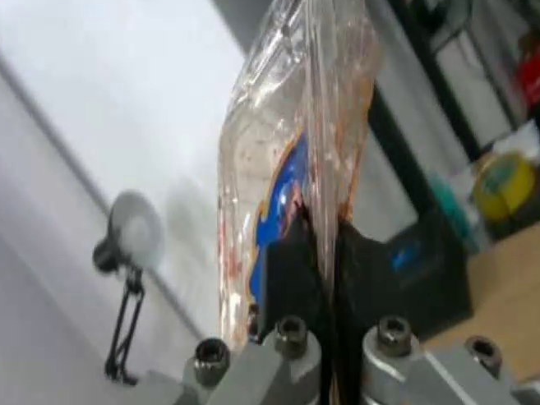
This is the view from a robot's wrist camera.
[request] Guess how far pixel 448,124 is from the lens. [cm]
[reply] 130cm.
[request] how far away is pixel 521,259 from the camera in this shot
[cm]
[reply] 59cm.
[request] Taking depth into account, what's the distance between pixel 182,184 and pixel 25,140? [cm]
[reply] 42cm.
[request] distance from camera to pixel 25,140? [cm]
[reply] 101cm.
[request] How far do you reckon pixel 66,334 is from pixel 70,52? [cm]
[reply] 67cm.
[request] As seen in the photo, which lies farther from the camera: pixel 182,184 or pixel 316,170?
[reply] Pixel 182,184.
